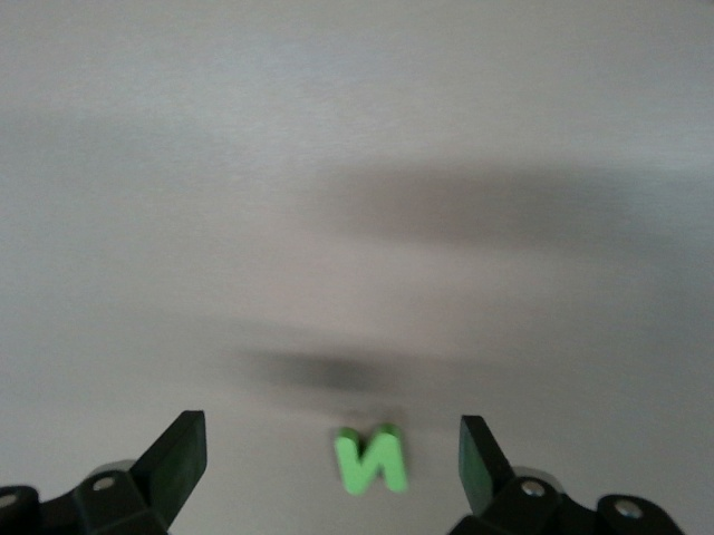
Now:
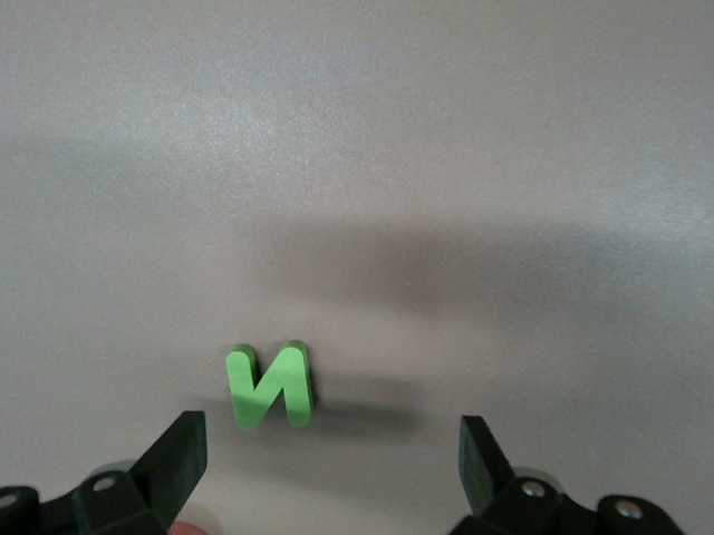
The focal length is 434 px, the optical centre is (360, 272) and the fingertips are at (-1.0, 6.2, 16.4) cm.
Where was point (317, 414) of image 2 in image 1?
[409, 481]
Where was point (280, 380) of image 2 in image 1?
[380, 460]
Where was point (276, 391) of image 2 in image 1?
[376, 469]
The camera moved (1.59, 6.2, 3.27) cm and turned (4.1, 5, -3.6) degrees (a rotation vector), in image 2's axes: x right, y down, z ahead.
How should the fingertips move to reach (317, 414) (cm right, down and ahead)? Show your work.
Match in image 1: (409, 481)
Lens distortion: small
Without the rotation = (409, 481) rotated by (-4.1, -5, 3.6) degrees = (357, 521)
Disparity in y = 521 - 414 = 107 px
Pixels from centre = 521 - 272 = 249 px
Depth = (focal length × move down - pixels from centre × move ahead) / disparity = (434 × 6.2 - 249 × 3.27) / 107 = (2690.8 - 814.23) / 107 = 1876.57 / 107 = 17.5 cm
Right of the camera = (x - centre x) × depth / focal length = (317 - 360) × 17.5 / 434 = -1.7 cm
Down from the camera = (y - centre y) × depth / focal length = (414 - 272) × 17.5 / 434 = 5.7 cm
Offset = (right, down, depth) - fingertips = (-1.7, 5.7, 17.5) - (-1.0, 6.2, 16.4) = (-0.7, -0.5, 1.1) cm
Between the fingers? maybe
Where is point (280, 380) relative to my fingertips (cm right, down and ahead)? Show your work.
Match in image 1: (380, 460)
Lens distortion: small
Without the rotation = (380, 460) rotated by (-4.1, -5, 3.6) degrees = (329, 498)
Disparity in y = 498 - 380 = 118 px
Pixels from centre = 498 - 272 = 226 px
Depth = (focal length × move down - pixels from centre × move ahead) / disparity = (434 × 6.2 - 226 × 3.27) / 118 = (2690.8 - 739.02) / 118 = 1951.78 / 118 = 16.5 cm
Right of the camera = (x - centre x) × depth / focal length = (280 - 360) × 16.5 / 434 = -3.0 cm
Down from the camera = (y - centre y) × depth / focal length = (380 - 272) × 16.5 / 434 = 4.1 cm
Offset = (right, down, depth) - fingertips = (-3.0, 4.1, 16.5) - (-1.0, 6.2, 16.4) = (-2.0, -2.1, 0.1) cm
Between the fingers? no
